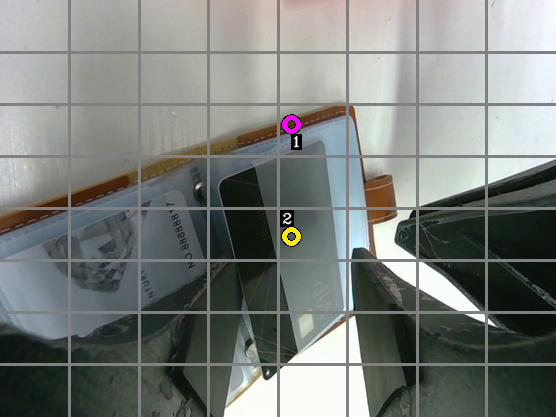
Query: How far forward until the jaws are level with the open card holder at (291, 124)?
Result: 4.6 cm.
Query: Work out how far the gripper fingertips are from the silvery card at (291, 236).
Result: 1.0 cm.
